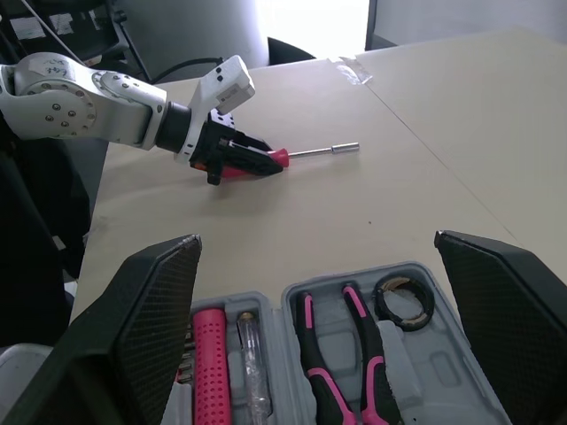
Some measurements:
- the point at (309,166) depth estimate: 0.408 m.
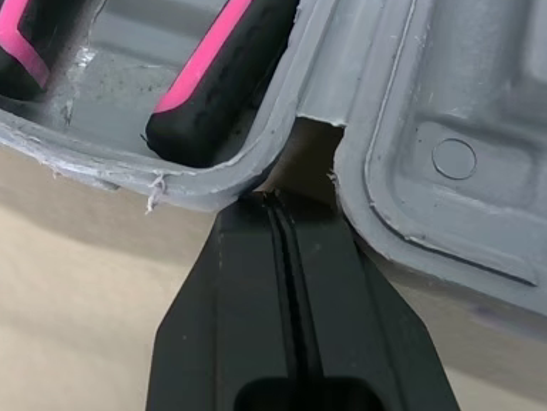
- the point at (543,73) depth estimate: 0.098 m.
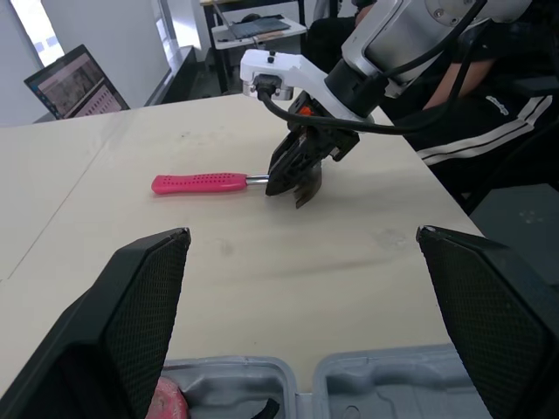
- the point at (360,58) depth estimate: 0.260 m.
